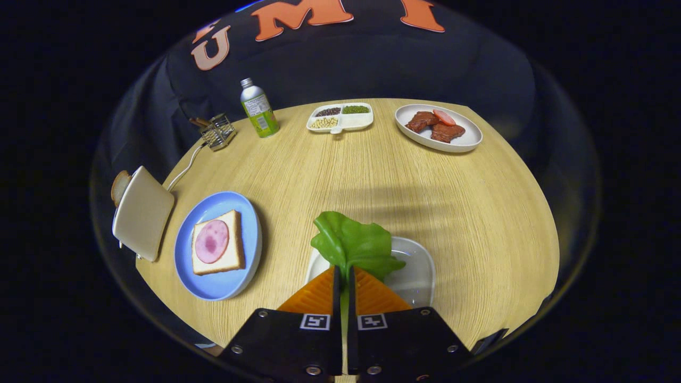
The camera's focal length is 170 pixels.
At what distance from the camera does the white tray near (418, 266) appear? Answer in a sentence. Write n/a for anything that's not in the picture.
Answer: The white tray near (418, 266) appears at a camera distance of 171 mm.
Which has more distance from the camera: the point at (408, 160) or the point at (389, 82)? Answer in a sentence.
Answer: As for the point at (389, 82) and the point at (408, 160), the farther away is the point at (389, 82).
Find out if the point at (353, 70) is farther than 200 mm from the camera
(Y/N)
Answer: Y
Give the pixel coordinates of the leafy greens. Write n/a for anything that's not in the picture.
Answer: (354, 245)
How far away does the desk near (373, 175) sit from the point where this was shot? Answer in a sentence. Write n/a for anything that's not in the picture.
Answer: Measured from the camera, the desk near (373, 175) is 271 mm away.
